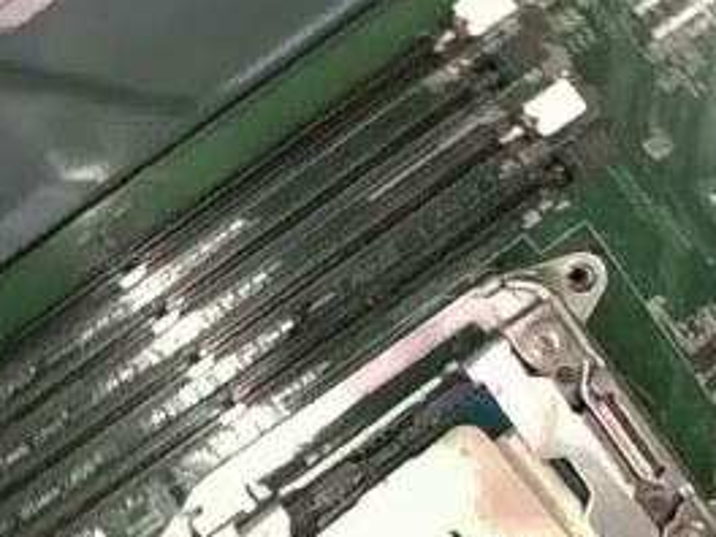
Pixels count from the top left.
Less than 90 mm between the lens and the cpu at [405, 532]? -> No
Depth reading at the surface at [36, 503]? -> 209 mm
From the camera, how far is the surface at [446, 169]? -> 195 mm
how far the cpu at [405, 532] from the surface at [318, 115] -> 77 mm
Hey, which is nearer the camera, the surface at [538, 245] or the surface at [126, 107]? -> The surface at [126, 107]
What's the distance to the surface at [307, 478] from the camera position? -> 204 mm
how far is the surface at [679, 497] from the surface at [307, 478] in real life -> 69 mm
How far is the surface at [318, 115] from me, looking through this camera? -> 196 mm
